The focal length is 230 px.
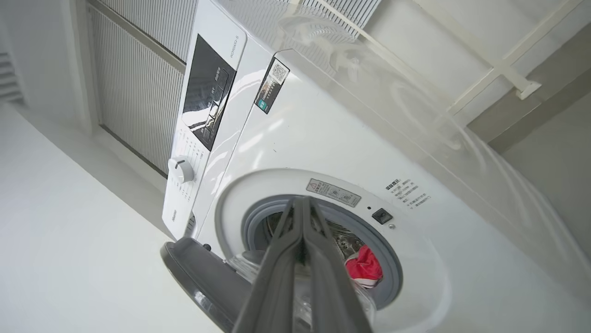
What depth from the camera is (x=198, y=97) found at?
1.086 feet

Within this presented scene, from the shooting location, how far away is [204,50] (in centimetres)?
28.2

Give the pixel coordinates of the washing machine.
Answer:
[314,138]

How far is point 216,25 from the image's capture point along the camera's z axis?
258 millimetres
